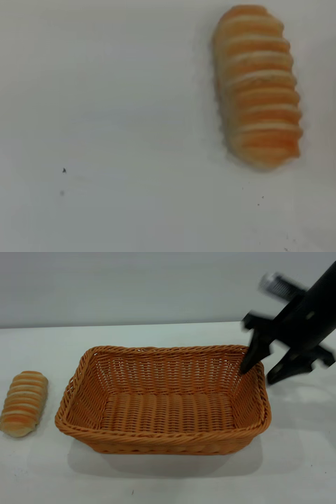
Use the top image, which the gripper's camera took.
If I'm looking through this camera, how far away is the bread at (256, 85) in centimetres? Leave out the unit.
44.8
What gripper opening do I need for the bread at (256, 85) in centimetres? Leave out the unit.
6.5
